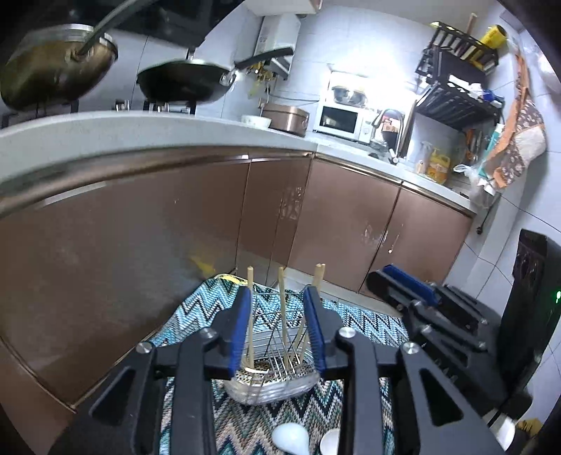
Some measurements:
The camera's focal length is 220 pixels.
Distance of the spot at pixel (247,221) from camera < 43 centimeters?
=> no
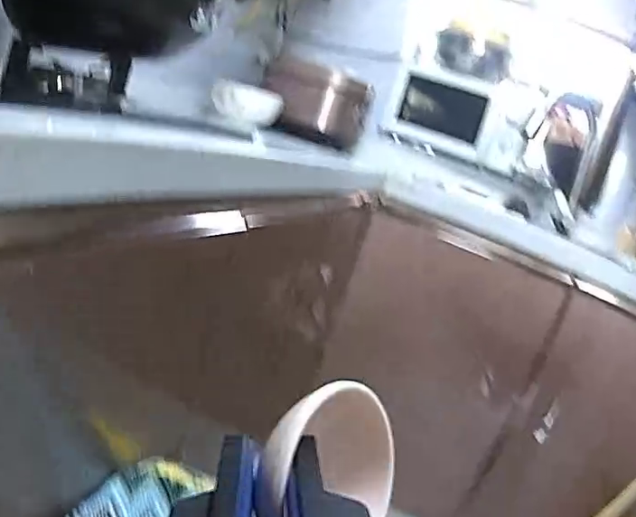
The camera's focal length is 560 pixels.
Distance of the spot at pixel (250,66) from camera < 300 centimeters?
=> yes
